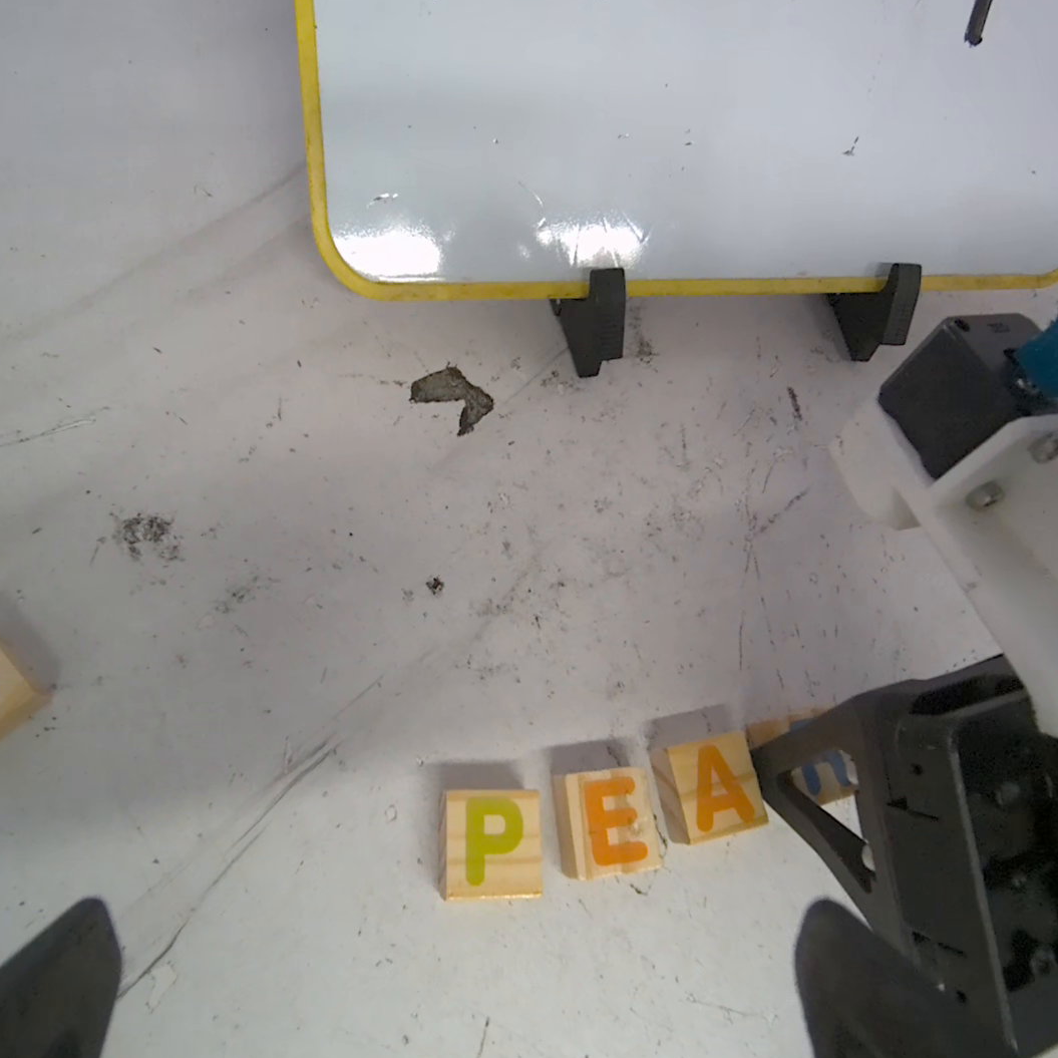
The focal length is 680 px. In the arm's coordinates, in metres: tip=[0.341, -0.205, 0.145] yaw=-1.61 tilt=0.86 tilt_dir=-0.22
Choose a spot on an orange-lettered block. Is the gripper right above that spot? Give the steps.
Orange-lettered block: pixel (605, 801)
Spot straight below the gripper: (385, 887)
Offset right in the image ~ 0.068 m
Offset up in the image ~ 0.023 m
Image right, in the arm's axes = (cos(yaw), sin(yaw)) = (cos(-1.61), sin(-1.61)) = (-0.039, -0.999)
Image up, in the arm's axes = (-sin(yaw), cos(yaw)) = (0.999, -0.039)
Move = offset right * image right + offset up * image up = 0.068 * (-0.039, -0.999) + 0.023 * (0.999, -0.039) = (0.020, -0.069) m
Goal = tip + move = (0.341, -0.205) + (0.020, -0.069) = (0.361, -0.274) m
Distance to move = sqrt(0.020**2 + (-0.069)**2) = 0.072 m
Lined up (within 0.02 m)? 0.072 >= 0.02, so no
